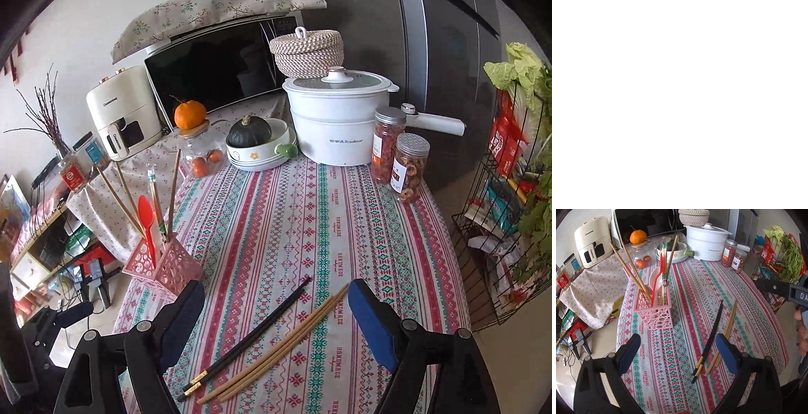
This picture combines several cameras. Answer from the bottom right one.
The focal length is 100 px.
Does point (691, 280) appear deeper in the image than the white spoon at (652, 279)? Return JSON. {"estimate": true}
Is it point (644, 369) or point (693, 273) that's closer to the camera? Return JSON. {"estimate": "point (644, 369)"}
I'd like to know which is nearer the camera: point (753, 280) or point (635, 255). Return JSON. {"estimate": "point (635, 255)"}
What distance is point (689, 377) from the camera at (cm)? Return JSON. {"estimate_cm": 18}
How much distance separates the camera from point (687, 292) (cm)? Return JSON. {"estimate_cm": 33}
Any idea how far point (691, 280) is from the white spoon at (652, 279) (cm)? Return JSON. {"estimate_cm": 21}
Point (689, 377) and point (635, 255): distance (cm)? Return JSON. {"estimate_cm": 50}
